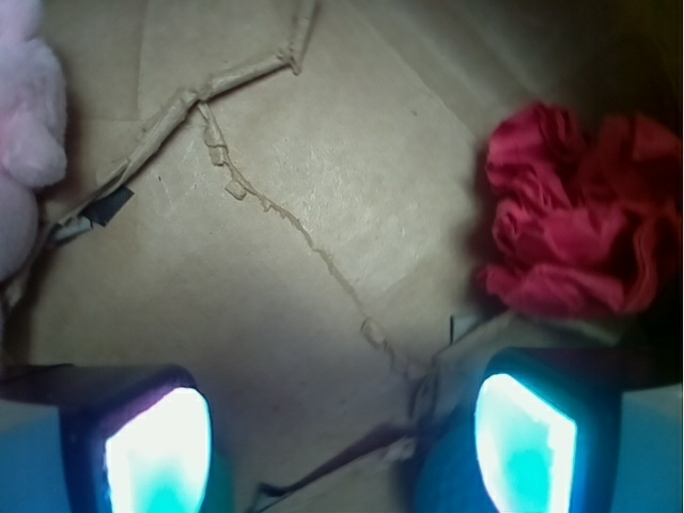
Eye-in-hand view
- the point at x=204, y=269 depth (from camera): 0.10 metres
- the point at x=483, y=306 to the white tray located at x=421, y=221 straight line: not visible
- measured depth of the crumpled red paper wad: 0.08 metres
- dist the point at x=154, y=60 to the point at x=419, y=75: 0.08 metres
